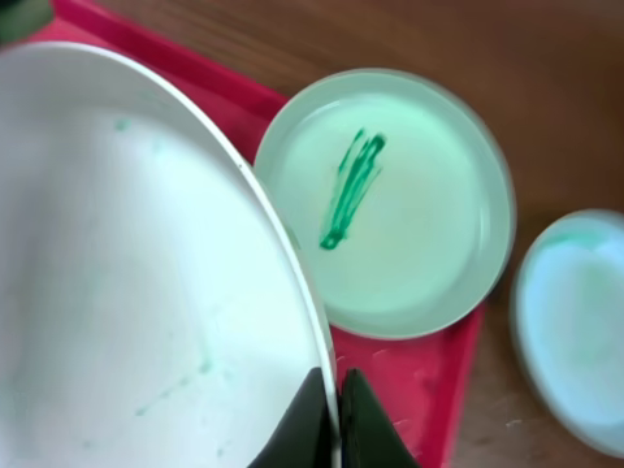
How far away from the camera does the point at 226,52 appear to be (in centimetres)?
32.7

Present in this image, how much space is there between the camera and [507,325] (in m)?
0.307

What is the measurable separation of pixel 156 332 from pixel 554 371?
0.292m

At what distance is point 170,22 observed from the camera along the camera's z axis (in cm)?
32.5

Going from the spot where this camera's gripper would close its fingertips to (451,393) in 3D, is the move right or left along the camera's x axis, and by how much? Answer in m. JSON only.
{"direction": "right", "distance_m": 0.087}

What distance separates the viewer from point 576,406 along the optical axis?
296 mm

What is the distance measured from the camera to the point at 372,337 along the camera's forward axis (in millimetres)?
260

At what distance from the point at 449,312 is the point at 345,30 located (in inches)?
9.90

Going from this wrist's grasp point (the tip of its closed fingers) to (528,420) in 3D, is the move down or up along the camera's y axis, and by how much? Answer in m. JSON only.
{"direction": "down", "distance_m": 0.097}

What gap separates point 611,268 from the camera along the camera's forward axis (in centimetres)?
34.2

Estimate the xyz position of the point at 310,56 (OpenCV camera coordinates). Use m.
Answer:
(-0.001, -0.145, 0.344)

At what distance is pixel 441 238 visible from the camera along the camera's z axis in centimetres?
30.3

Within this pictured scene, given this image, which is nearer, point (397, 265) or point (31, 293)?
point (31, 293)

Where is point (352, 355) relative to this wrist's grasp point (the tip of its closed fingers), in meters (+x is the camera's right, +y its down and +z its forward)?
(0.022, 0.045, 0.179)

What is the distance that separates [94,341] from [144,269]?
3.3 cm

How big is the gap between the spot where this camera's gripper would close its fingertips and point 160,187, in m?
0.074

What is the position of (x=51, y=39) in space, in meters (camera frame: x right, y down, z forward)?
(-0.176, -0.132, 0.293)

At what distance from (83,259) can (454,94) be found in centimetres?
33.2

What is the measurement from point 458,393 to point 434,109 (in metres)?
0.202

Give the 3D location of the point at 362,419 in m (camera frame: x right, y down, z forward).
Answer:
(0.008, 0.030, 0.068)

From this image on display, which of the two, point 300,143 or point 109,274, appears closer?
point 109,274

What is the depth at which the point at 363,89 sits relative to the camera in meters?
0.302

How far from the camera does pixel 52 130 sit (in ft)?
0.428

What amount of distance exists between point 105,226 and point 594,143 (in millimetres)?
433

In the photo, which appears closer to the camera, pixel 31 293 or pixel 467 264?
pixel 31 293
